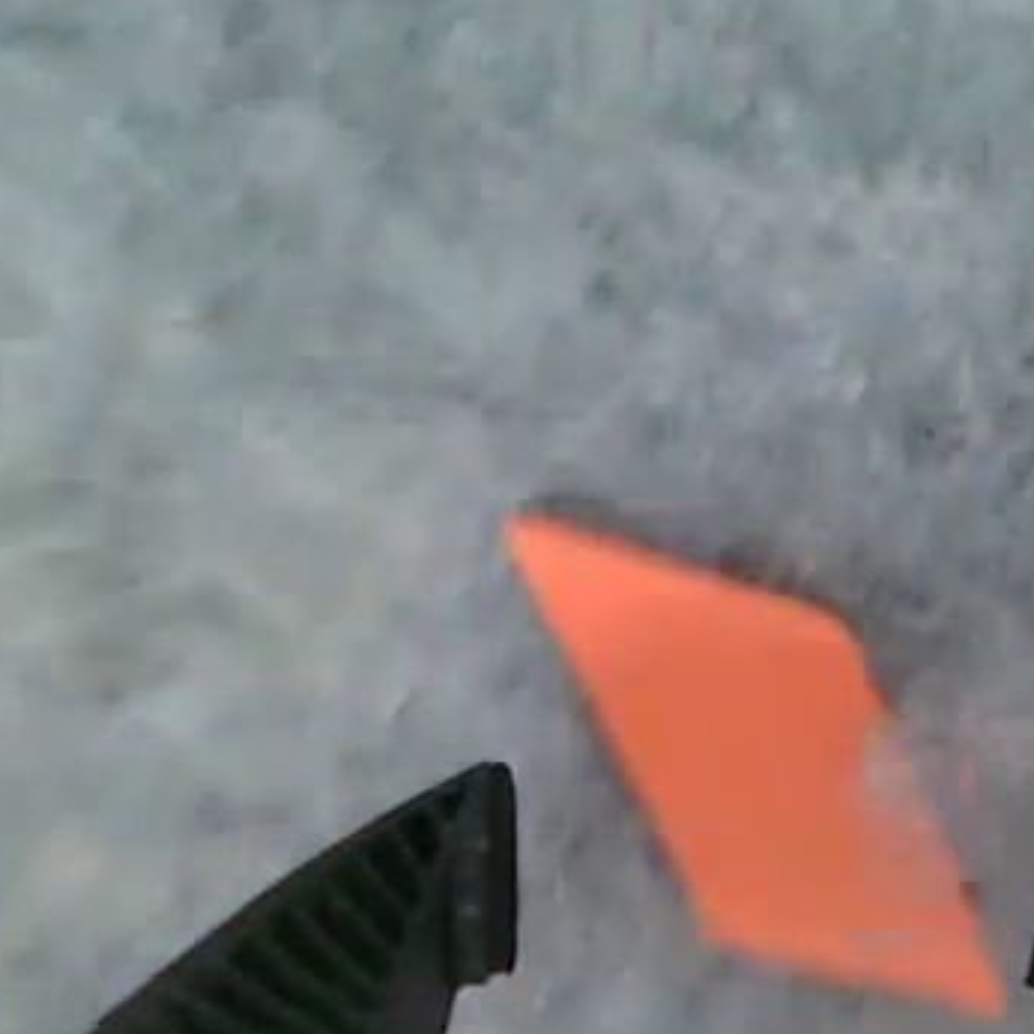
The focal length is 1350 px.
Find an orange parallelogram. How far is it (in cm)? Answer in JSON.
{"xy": [757, 760], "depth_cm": 13.8}
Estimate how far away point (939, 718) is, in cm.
15.1
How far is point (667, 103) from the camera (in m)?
0.13
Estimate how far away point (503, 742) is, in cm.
14.5
